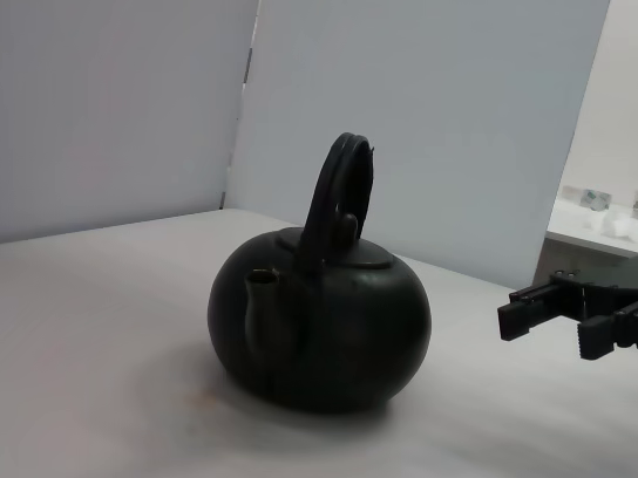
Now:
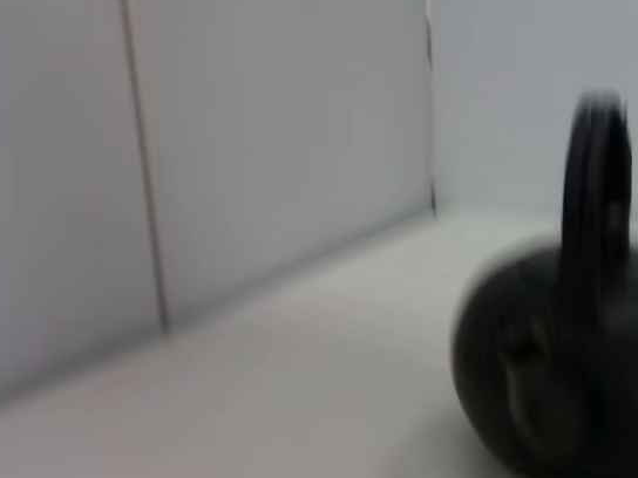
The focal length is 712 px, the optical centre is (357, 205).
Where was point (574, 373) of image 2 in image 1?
[294, 311]
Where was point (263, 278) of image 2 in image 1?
[51, 229]
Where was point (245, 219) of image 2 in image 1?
[47, 172]
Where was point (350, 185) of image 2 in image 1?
[151, 166]
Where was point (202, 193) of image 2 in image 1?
[13, 138]
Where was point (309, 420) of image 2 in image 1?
[79, 338]
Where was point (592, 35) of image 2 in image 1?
[381, 93]
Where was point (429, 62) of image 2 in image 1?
[246, 79]
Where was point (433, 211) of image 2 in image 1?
[221, 208]
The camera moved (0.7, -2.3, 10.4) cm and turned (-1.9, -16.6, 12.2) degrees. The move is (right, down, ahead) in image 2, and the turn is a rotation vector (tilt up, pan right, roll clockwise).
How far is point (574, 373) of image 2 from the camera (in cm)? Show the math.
Same point in image 1: (294, 311)
Lens distortion: small
With the camera's turn undone = (294, 311) rotated by (1.9, 16.6, -12.2) degrees = (523, 278)
Disparity in y = 278 - 373 = -95 px
Pixels from centre = 278 - 205 = 73 px
Depth = (focal length * move down - pixels from centre * move ahead) / disparity = (712 * (-2.3) - 73 * 10.4) / (-95) = (-1637.6 - 759.2) / (-95) = -2396.8 / (-95) = 25.2 cm
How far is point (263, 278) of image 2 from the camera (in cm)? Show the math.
Same point in image 1: (51, 229)
Lens distortion: small
With the camera's turn undone = (51, 229) rotated by (1.9, 16.6, -12.2) degrees = (281, 243)
Disparity in y = 243 - 278 = -35 px
Pixels from centre = 243 - 205 = 38 px
Depth = (focal length * move down - pixels from centre * move ahead) / disparity = (712 * (-2.3) - 38 * 10.4) / (-35) = (-1637.6 - 395.2) / (-35) = -2032.8 / (-35) = 58.1 cm
